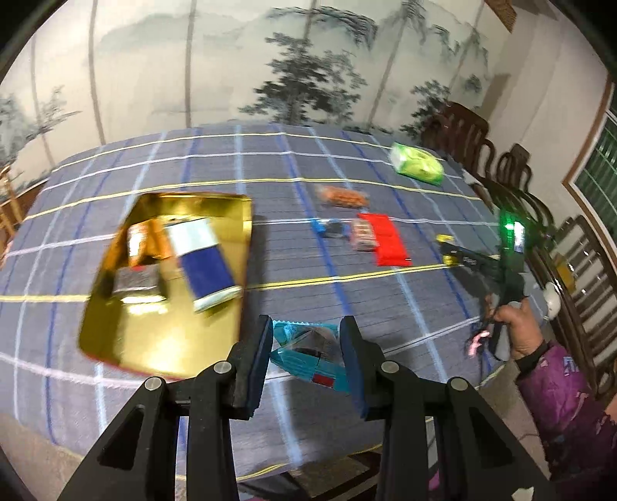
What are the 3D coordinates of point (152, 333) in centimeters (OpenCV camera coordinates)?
(-17.3, 8.0, 21.7)

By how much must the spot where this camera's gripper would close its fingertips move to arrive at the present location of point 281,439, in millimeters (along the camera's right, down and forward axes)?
(-25, 137, 53)

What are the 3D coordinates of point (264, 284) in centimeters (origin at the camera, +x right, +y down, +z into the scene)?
(-5.2, 2.7, 28.5)

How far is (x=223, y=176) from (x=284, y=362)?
1.246ft

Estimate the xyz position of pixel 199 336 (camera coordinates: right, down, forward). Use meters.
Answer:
(-0.116, 0.080, 0.230)

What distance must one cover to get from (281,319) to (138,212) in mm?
249

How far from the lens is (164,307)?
0.780ft

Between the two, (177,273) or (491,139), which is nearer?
(177,273)

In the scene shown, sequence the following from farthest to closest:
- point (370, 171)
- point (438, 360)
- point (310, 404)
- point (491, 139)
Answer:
point (491, 139), point (370, 171), point (438, 360), point (310, 404)

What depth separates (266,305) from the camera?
0.269 m

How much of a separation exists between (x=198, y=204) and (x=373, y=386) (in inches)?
12.55

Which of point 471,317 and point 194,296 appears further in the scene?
point 471,317

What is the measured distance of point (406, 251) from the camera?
36.8 centimetres

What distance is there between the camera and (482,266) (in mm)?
264

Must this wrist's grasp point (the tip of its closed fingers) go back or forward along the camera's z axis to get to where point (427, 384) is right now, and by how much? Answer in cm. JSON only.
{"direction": "back", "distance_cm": 6.3}

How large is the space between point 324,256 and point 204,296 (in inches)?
6.63

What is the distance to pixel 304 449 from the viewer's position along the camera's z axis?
0.589ft

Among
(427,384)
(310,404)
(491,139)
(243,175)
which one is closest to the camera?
(427,384)

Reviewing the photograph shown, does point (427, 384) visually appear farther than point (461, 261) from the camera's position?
No

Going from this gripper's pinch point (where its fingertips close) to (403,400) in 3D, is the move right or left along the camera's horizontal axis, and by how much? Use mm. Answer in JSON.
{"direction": "right", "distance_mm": 30}

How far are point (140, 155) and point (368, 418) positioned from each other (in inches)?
24.34

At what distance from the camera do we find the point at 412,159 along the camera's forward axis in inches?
19.92

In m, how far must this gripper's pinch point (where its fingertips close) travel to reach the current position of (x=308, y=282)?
0.168

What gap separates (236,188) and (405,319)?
337 millimetres

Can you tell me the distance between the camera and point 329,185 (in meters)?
0.436

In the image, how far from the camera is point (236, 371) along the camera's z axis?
0.250 feet

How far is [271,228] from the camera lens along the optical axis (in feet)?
1.122
